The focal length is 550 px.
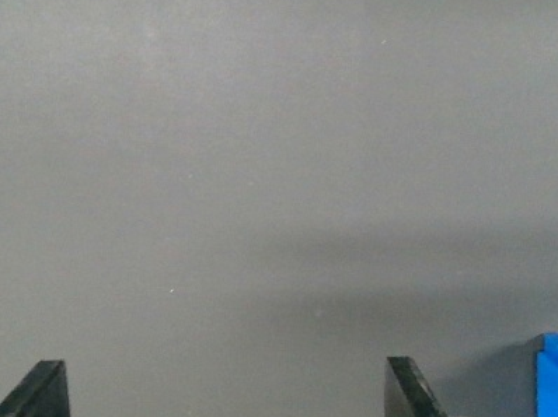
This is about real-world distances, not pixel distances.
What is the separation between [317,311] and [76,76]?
0.351 m

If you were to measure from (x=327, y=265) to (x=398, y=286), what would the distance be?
0.081m

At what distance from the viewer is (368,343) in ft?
1.968

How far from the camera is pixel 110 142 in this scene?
0.550 meters

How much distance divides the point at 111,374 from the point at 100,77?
12.61 inches

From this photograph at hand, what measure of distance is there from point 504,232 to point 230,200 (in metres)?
0.291

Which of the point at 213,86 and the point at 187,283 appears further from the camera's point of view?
the point at 187,283

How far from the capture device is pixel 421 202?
57.3 centimetres

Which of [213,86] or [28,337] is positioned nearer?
[213,86]

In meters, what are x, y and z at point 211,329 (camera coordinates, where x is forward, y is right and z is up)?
(0.591, -0.074, -0.131)

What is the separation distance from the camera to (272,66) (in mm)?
542

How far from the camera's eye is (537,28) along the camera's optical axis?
0.546 m

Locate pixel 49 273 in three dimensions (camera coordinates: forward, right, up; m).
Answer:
(0.573, -0.245, -0.069)

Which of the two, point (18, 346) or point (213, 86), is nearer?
point (213, 86)

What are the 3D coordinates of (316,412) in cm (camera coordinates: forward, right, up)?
(61.3, 4.1, -22.7)

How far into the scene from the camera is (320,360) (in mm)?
602

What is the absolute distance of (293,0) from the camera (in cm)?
53.1

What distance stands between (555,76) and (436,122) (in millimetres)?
130

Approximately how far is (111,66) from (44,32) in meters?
0.074

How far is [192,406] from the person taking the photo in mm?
607

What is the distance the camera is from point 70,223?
56.4 cm
